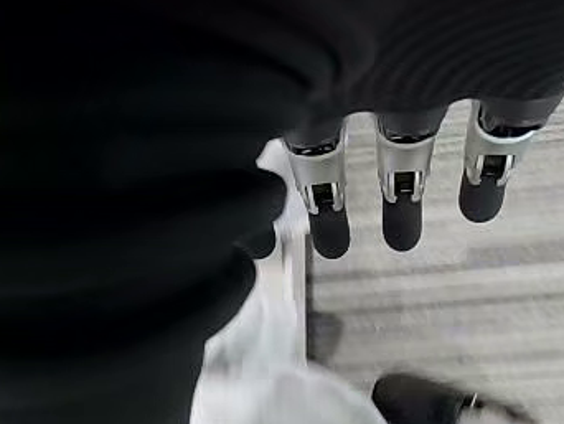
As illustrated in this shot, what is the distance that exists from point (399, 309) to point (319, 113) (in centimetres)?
52.3

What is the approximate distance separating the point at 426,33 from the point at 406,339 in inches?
21.12

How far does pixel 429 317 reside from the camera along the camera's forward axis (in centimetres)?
57.7

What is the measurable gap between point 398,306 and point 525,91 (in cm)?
51.1

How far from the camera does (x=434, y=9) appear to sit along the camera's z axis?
75mm

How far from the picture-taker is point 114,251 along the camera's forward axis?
53 millimetres

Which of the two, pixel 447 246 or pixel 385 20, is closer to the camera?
pixel 385 20

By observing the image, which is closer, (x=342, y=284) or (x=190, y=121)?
(x=190, y=121)

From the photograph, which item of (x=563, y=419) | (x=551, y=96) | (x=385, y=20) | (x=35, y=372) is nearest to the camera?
(x=35, y=372)

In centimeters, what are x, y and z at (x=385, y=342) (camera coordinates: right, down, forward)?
(11.9, 15.0, 57.9)

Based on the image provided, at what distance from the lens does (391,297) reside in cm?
59.6

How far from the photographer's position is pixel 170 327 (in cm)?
5.9

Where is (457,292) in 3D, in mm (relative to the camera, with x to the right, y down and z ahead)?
(204, 93, 579)

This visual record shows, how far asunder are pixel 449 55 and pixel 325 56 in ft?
0.10

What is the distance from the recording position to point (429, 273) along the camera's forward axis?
596mm

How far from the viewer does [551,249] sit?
0.57 meters

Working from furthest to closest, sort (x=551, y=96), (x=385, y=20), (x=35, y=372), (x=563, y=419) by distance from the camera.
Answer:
1. (x=563, y=419)
2. (x=551, y=96)
3. (x=385, y=20)
4. (x=35, y=372)

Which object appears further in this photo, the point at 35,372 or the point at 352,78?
the point at 352,78

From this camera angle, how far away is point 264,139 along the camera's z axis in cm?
7.1

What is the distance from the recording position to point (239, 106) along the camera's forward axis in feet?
0.20

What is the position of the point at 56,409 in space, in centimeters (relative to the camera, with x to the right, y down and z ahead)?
(-2.2, 1.9, 5.2)
